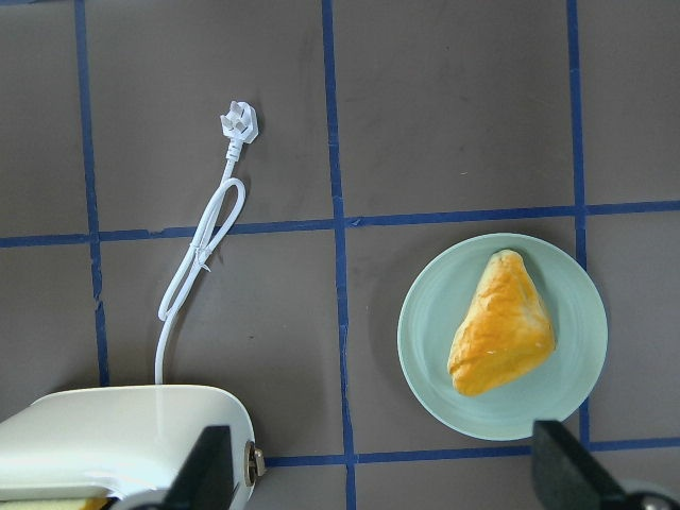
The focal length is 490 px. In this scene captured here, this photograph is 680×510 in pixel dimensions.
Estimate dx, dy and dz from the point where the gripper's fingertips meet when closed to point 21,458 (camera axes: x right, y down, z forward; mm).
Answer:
(-242, 88, 188)

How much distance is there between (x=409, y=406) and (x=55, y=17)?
0.523 metres

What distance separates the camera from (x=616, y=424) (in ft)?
1.623

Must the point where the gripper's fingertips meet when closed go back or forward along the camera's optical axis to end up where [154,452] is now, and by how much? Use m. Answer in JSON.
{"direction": "forward", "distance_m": 0.198}

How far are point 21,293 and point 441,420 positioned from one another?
1.442ft

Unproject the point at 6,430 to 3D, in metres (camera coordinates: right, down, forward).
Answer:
(-0.274, 0.145, 0.394)

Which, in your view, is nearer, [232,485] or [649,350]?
[232,485]

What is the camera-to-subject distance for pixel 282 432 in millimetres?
500

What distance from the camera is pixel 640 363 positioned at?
0.491 meters

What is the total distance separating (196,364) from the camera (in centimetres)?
49.8

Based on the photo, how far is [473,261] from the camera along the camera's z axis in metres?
0.475

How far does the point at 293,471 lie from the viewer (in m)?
0.502

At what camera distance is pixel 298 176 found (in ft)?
1.596

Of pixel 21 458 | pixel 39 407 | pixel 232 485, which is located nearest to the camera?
pixel 232 485

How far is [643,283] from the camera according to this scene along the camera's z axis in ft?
1.597

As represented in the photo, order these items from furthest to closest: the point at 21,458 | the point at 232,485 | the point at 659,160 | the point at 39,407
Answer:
the point at 659,160 > the point at 39,407 > the point at 21,458 > the point at 232,485

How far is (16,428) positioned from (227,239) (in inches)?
9.31

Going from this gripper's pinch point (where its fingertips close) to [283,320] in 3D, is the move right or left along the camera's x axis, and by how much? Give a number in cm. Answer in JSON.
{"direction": "left", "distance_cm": 7.4}

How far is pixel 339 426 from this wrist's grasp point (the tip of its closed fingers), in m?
0.360

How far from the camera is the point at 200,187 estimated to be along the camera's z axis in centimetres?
48.9

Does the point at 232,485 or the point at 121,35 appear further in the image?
the point at 121,35

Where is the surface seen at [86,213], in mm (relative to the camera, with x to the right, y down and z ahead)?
(-261, -39, 492)

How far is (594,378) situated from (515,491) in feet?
0.463

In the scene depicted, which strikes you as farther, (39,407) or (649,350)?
(649,350)

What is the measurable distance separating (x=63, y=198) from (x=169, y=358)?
0.193m

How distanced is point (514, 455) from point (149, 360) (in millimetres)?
384

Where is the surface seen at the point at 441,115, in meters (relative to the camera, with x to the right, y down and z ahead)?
(0.093, -0.134, 0.481)
